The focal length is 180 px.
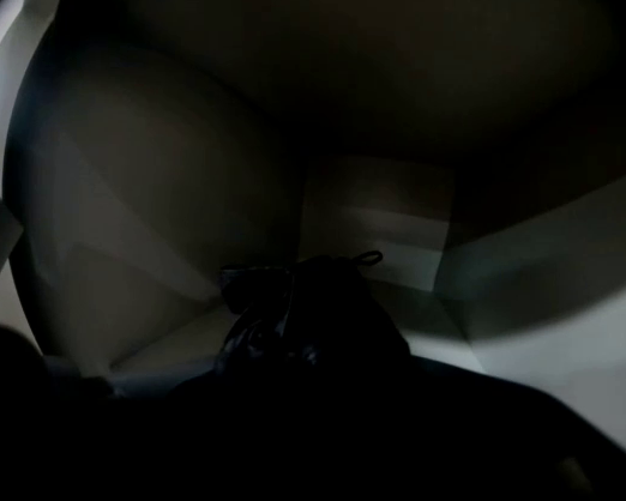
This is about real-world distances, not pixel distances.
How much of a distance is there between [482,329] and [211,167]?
324 millimetres

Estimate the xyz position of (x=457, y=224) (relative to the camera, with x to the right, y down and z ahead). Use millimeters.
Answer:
(238, -45, 250)

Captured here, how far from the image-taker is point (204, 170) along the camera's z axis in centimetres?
15.2

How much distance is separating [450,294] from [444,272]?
0.166ft

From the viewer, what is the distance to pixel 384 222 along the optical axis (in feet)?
1.082

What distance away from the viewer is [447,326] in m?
0.190

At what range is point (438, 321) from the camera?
20.2 centimetres

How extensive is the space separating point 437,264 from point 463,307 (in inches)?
5.07

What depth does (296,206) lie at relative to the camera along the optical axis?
13.97 inches

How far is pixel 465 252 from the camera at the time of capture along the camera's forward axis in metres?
0.212

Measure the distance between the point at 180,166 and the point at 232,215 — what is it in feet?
0.262

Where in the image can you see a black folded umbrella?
(301, 319)

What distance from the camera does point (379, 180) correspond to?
0.319 meters

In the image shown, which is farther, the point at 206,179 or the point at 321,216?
the point at 321,216

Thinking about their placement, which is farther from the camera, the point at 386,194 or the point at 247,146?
the point at 386,194

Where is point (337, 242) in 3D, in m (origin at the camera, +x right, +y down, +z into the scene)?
(0.051, -0.016, 0.371)

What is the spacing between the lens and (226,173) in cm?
17.8

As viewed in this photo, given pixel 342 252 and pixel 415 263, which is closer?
pixel 415 263
